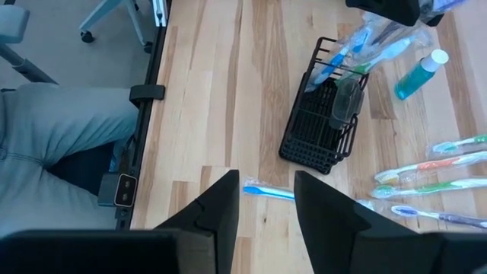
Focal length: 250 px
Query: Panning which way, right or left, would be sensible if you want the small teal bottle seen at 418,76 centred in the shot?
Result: right
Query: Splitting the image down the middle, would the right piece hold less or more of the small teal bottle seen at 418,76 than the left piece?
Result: more
